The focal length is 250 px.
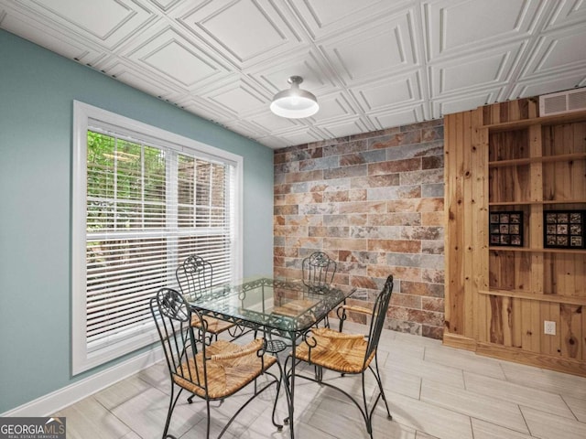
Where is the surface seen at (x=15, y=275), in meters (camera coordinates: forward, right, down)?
(1.72, -1.90, 0.38)

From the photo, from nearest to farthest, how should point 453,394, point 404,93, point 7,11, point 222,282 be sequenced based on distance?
point 7,11, point 453,394, point 404,93, point 222,282

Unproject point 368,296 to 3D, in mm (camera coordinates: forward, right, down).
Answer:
(3537, 1059, 1085)

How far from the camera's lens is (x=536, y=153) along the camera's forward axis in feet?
8.52

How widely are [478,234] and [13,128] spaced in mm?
4197

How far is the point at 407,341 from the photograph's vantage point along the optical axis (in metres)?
3.04

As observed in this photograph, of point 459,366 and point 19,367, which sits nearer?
point 19,367

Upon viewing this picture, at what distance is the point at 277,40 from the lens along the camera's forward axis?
177 centimetres

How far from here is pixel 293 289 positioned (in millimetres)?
2557

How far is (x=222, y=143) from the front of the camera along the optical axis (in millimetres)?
3393

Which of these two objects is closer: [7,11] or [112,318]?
[7,11]

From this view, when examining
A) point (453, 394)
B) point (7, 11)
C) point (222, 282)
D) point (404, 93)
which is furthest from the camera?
point (222, 282)

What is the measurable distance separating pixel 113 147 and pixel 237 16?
1.60 metres

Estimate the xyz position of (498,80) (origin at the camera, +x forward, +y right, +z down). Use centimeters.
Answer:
(228, 185, -125)

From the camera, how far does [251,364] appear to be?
1.73m

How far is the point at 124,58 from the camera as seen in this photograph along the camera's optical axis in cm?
198

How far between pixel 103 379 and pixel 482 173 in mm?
4203

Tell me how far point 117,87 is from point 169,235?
1.48 m

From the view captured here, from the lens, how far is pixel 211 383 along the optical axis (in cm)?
152

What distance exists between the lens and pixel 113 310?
7.44 ft

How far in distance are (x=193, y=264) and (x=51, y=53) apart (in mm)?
2164

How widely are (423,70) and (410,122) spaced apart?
1.17 metres
